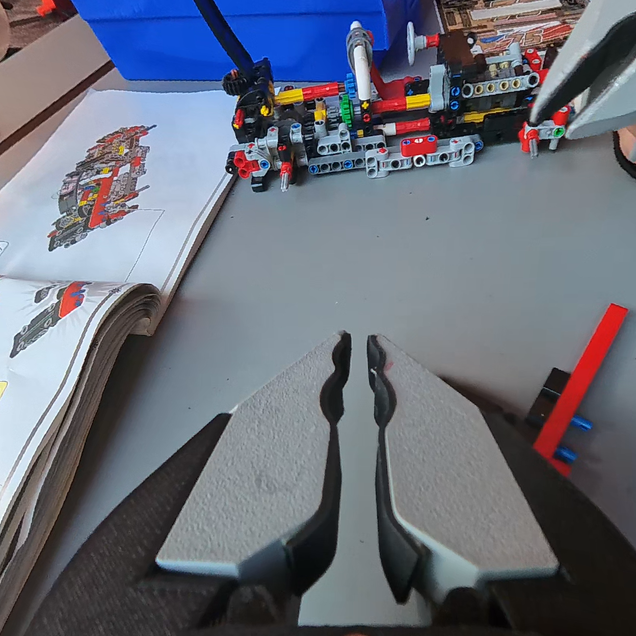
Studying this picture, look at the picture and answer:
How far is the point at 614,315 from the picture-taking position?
0.182m

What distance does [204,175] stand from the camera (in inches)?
13.11

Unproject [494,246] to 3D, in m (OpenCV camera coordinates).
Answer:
(0.104, -0.038, 0.235)

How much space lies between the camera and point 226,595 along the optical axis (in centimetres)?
5.7

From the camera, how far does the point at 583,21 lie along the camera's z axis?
0.158m

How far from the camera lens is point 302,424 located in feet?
0.298

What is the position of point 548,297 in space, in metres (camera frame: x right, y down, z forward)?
(0.121, -0.008, 0.205)

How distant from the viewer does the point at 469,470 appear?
7.4 centimetres

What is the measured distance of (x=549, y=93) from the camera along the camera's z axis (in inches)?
5.93

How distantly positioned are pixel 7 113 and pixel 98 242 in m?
0.282

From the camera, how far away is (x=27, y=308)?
23.4 centimetres

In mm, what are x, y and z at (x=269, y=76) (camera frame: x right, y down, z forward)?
(-28, -154, 304)

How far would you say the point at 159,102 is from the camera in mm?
428
